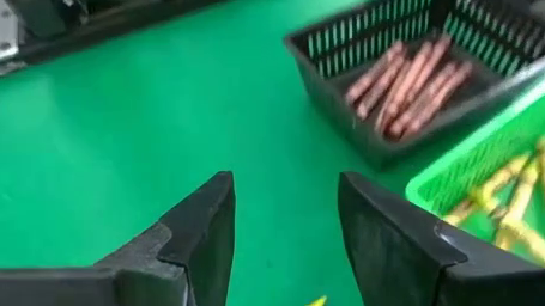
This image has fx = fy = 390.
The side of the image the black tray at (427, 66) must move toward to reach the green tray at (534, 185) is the right.
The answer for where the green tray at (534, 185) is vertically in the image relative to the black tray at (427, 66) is down.
